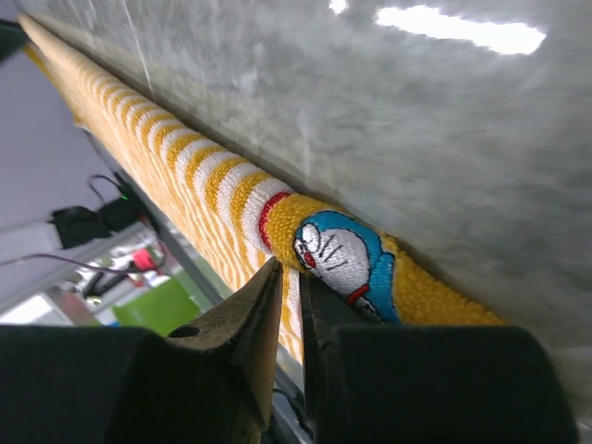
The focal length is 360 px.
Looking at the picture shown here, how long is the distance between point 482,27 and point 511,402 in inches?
1.88

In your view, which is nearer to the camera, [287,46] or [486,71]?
[486,71]

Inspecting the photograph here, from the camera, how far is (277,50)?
0.298 feet

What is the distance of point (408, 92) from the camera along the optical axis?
0.067m

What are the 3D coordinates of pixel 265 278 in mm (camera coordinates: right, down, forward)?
(-12, 19, 117)

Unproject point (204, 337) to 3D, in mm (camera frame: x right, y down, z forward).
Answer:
(-19, 23, 70)

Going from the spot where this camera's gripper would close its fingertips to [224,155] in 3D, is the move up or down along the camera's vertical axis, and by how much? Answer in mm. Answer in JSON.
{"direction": "up", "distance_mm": 45}

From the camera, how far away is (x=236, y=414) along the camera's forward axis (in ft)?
0.257

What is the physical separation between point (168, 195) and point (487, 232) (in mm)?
263

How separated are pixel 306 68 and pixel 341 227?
0.043 m

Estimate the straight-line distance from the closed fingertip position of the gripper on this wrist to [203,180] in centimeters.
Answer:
5.0

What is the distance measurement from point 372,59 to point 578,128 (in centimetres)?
3.7

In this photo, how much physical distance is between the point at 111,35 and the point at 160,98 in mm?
51

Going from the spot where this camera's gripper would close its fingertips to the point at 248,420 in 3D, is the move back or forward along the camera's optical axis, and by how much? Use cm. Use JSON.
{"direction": "back", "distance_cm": 5.6}

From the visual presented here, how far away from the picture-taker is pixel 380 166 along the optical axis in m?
0.084

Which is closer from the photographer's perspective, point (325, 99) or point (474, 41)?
point (474, 41)

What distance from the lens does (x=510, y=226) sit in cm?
6.5

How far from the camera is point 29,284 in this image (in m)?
0.989

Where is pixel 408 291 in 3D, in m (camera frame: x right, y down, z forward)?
(0.026, 0.018, 0.089)

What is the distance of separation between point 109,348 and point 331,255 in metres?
0.073

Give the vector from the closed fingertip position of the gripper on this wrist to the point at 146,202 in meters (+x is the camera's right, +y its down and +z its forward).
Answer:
(-0.266, -0.050, 0.478)

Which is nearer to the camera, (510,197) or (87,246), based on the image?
(510,197)

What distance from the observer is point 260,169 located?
0.137 meters

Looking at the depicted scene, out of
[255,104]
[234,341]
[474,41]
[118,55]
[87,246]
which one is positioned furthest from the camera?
[87,246]

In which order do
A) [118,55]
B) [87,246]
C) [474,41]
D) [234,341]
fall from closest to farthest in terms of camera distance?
1. [474,41]
2. [234,341]
3. [118,55]
4. [87,246]

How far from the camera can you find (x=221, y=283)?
0.424m

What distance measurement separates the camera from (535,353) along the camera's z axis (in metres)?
0.032
